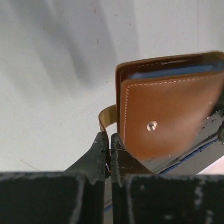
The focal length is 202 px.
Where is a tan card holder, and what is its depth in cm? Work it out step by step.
Location: (167, 117)
Endpoints: (116, 112), (215, 102)
Span in the image = √((215 - 116)² + (112 - 102)²) = 100 px
Real span ≈ 7.2 cm
Depth = focal length × real span / span in the image = 202 × 7.2 / 100 = 14.5 cm
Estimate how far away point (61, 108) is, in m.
0.215
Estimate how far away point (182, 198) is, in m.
0.031
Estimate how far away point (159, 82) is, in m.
0.122
